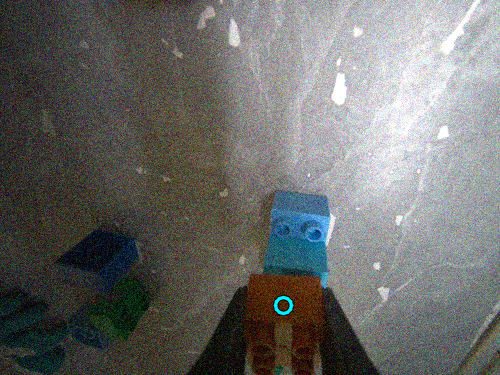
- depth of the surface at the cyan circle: 8.0cm.
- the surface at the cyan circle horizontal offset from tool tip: 0.2cm right.
